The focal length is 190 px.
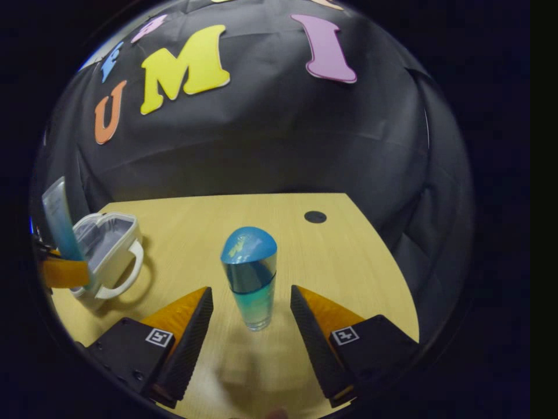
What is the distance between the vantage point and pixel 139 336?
0.050m

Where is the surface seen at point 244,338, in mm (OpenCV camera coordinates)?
(-39, 194, 198)

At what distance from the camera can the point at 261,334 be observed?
20.6cm

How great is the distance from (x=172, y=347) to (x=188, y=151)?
25.55 inches

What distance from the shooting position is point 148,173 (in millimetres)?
591

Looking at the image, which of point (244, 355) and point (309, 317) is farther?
point (244, 355)

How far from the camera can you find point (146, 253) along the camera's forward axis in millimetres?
345

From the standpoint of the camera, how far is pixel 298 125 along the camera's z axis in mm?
559

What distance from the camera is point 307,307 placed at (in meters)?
0.106

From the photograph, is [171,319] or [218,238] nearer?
[171,319]

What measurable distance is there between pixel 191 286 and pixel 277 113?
575 mm

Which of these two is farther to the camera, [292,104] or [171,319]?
[292,104]

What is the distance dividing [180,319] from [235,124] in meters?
0.605

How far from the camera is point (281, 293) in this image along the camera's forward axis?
0.279 m

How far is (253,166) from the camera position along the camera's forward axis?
62.5 centimetres

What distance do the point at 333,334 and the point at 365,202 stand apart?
2.396 ft

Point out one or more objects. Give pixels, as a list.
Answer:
- bottle (251, 279)

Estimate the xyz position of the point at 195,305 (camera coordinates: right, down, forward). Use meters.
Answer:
(-0.053, 0.070, 0.100)
